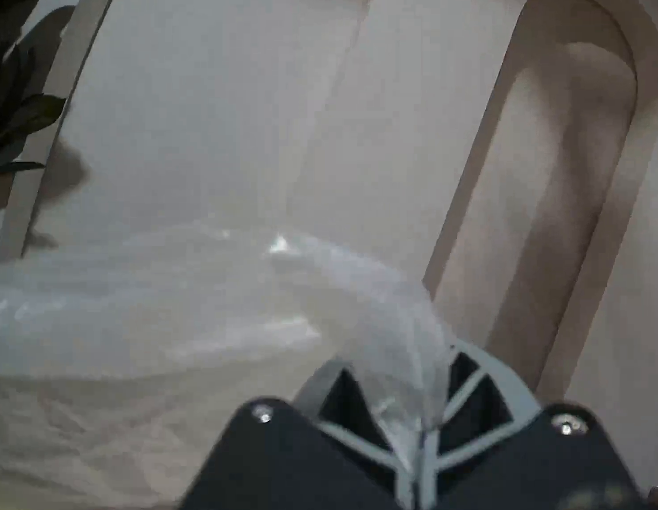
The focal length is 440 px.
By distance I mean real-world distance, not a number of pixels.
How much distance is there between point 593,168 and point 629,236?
1.113ft

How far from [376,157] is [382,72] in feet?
0.901

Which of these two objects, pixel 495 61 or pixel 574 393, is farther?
pixel 574 393

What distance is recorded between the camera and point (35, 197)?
1430 mm

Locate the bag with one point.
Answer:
(99, 354)

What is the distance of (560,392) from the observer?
5.504 feet

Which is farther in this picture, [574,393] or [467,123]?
[574,393]

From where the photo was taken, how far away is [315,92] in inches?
58.16

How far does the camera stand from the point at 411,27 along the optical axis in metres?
1.290

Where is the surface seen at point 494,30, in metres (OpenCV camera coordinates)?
(0.547, -0.766, 1.321)

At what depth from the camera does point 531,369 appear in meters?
1.826

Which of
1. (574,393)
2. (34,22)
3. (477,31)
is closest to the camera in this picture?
(34,22)

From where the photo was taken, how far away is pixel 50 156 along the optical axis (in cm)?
143.1

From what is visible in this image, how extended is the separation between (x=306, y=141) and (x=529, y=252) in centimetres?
102.2

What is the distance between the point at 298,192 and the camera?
1359 mm

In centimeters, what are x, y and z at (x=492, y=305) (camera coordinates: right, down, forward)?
(66.5, 22.4, 173.3)

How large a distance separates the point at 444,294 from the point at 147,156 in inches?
46.44

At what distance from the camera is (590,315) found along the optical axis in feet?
5.308
